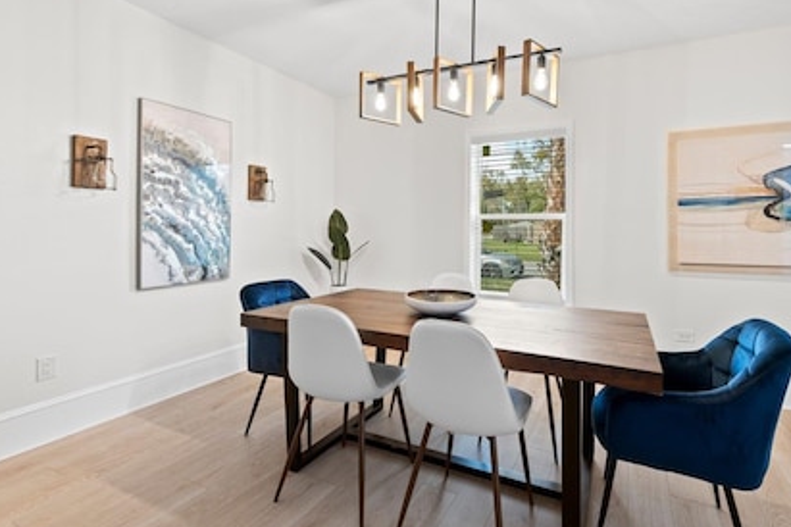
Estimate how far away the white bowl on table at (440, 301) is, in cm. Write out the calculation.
Opposite edges: (406, 302), (476, 302)
True span ≈ 32.7 cm
Span in pixels = 476 − 406 = 70 px
Focal length ≈ 450 px
Distance = focal length × true span ÷ span in pixels = 450 × 32.7 ÷ 70 = 210.2 cm
